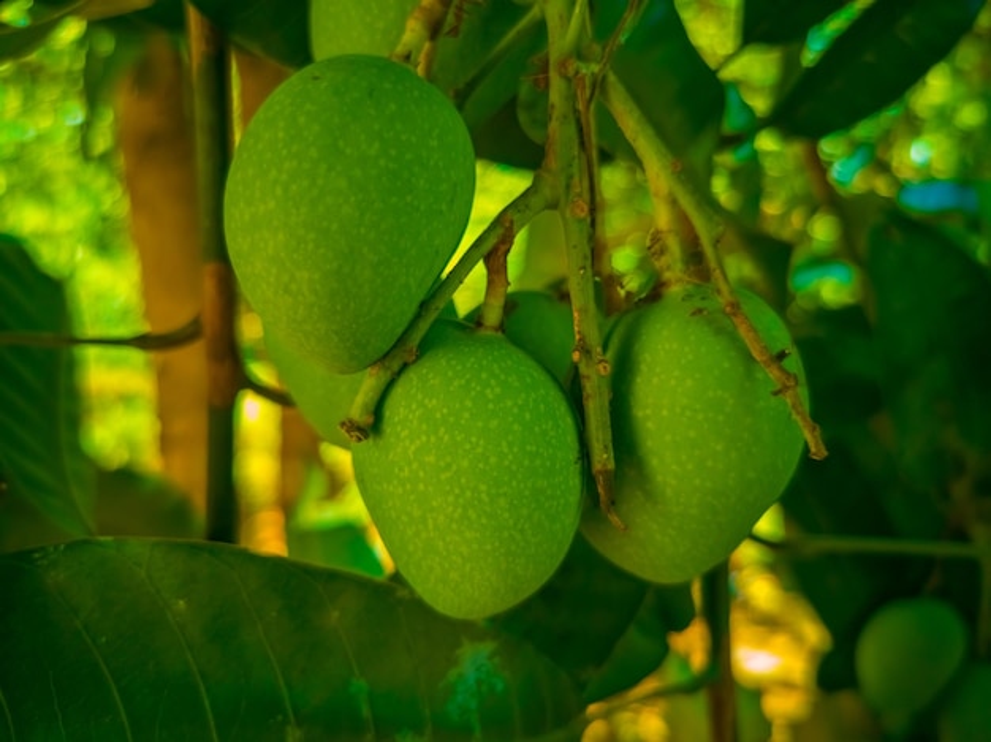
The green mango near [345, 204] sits 52.5 cm from the camera.
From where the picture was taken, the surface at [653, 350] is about 57.8 cm away.
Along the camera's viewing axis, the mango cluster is 54.7 cm out.
